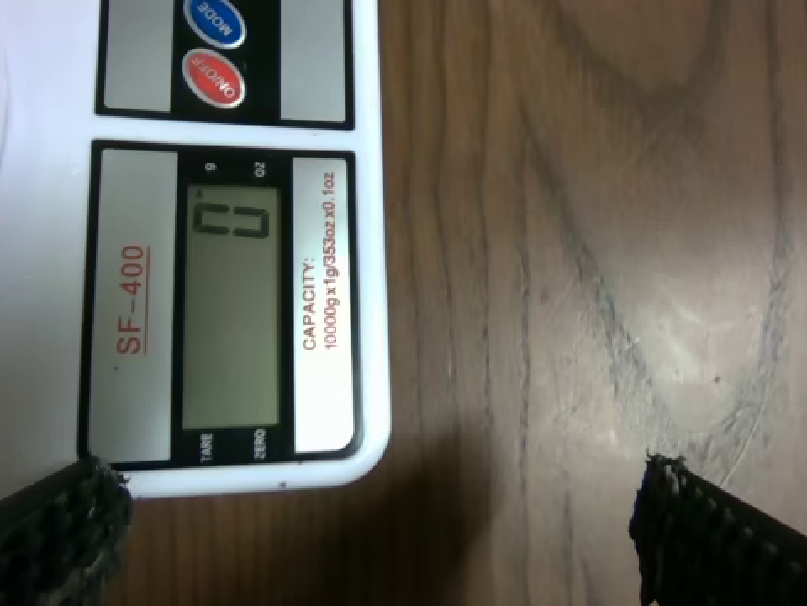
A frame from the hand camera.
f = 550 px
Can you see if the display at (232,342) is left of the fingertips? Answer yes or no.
Yes.
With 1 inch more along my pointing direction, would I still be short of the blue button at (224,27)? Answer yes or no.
Yes.
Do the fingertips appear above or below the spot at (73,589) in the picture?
In the picture, the fingertips are above the spot at (73,589).
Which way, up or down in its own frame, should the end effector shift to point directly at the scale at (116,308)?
It's up.
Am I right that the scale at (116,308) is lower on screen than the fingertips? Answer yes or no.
No.
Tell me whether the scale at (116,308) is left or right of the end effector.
Left, judging by the image.
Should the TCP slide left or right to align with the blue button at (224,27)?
My answer: left.
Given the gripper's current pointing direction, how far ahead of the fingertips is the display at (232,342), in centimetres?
That'd be 3 centimetres.
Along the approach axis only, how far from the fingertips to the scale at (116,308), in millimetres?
The scale at (116,308) is 29 millimetres ahead.
